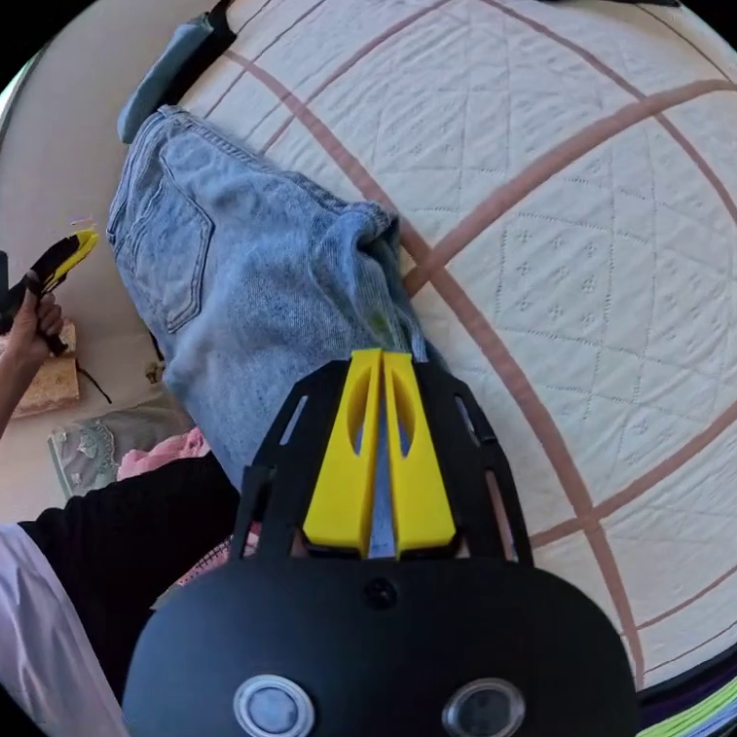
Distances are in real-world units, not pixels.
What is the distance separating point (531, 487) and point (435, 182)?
246mm

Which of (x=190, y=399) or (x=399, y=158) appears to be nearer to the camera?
(x=399, y=158)

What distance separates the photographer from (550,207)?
0.471 ft

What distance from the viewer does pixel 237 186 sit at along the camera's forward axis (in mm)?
216

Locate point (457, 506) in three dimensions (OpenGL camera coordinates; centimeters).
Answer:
(2.3, -3.5, -6.2)

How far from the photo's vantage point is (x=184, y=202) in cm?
28.1

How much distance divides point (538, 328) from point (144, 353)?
83.23 inches

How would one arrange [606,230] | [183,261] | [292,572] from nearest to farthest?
[292,572] < [606,230] < [183,261]

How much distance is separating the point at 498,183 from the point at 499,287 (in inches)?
3.06

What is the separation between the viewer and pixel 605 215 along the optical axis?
126 millimetres

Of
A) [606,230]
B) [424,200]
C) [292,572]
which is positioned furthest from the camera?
[424,200]

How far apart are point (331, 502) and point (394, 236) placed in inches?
7.14

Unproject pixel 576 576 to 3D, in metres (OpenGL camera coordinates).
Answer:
(0.203, -0.200, -0.167)

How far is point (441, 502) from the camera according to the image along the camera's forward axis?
0.208 feet

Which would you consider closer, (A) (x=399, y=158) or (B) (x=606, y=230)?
(B) (x=606, y=230)

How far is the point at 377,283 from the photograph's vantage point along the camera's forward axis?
0.565 ft

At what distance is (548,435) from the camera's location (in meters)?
0.17

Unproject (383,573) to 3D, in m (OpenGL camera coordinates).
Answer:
(0.002, -0.041, -0.045)

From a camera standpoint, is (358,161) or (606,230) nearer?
(606,230)

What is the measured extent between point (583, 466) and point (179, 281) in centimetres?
47.7

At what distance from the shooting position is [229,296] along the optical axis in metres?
0.25

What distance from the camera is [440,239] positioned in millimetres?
183
